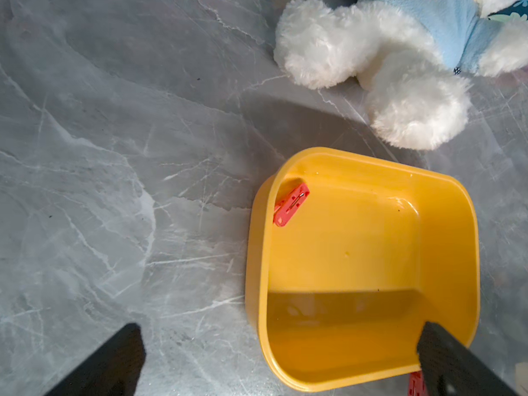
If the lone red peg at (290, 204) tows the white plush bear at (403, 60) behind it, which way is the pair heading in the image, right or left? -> left
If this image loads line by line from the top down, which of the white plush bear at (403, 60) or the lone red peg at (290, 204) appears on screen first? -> the white plush bear
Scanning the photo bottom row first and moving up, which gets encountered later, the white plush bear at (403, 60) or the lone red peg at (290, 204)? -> the white plush bear
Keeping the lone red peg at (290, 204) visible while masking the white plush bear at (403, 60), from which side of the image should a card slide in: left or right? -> right
